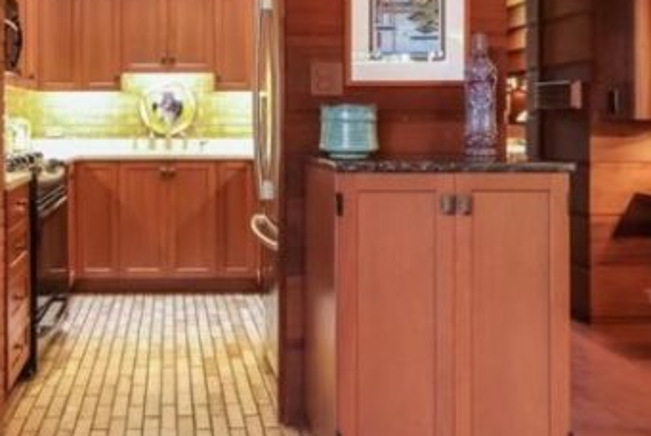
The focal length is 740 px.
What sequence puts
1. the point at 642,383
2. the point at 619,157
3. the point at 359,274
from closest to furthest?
the point at 359,274
the point at 642,383
the point at 619,157

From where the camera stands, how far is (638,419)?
350 cm

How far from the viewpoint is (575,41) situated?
508 cm

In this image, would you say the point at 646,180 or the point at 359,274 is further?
the point at 646,180

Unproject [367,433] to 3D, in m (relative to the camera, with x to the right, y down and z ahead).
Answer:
(0.11, 0.68, 2.61)

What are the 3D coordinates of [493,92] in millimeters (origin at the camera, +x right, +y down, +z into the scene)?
(623, -491, 2992)

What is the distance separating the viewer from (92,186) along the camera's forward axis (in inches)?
205

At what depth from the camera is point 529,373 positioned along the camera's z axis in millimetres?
2682

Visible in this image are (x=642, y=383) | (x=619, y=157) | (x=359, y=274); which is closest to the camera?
(x=359, y=274)

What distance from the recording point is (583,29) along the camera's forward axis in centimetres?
499

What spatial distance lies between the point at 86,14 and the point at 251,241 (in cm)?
215

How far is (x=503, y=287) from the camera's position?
8.63 feet

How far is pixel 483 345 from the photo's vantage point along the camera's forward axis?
263cm

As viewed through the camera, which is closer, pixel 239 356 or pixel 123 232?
pixel 239 356

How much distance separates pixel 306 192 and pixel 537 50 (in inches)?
121

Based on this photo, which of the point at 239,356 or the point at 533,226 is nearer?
the point at 533,226

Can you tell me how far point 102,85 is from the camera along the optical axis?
5.49 meters

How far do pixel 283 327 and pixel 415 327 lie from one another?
753 mm

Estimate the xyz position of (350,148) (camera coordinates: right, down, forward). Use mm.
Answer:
(82, -271, 2889)

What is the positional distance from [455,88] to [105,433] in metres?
1.98

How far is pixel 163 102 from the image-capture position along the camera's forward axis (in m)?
5.75

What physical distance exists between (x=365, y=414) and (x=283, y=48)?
4.65 feet

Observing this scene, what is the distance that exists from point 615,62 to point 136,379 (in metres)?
3.32
